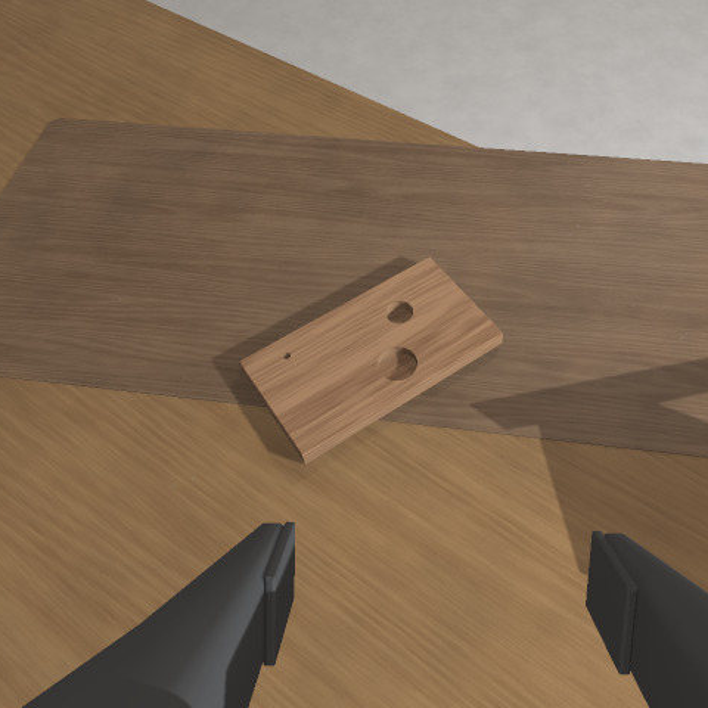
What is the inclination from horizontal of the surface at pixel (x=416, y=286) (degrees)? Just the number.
0
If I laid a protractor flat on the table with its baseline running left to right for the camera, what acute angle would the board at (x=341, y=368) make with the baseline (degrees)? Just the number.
32
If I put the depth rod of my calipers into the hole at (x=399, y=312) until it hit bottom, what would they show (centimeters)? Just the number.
0.7
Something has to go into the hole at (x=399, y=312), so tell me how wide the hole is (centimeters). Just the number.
1.6
